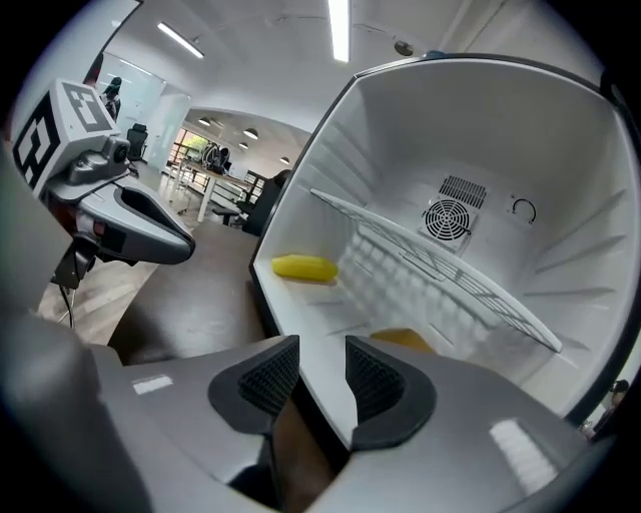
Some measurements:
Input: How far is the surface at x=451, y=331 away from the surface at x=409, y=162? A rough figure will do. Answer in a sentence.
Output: The surface at x=451, y=331 and the surface at x=409, y=162 sit about 37 cm from each other.
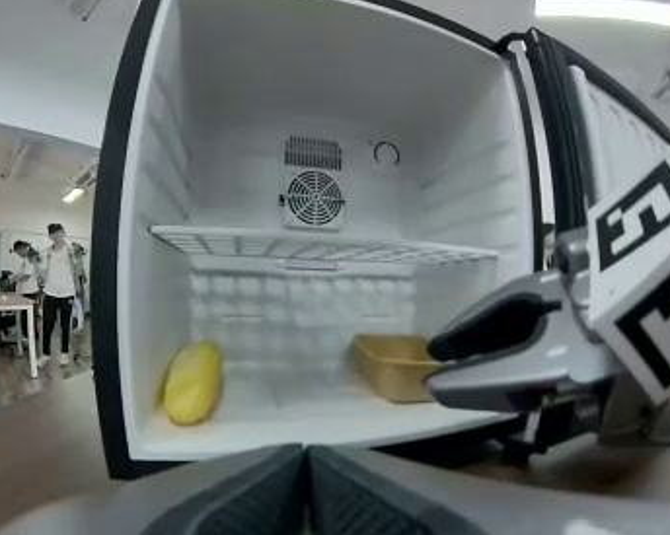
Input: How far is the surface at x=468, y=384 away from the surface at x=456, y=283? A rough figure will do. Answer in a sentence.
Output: The surface at x=468, y=384 and the surface at x=456, y=283 sit about 25 cm from each other.
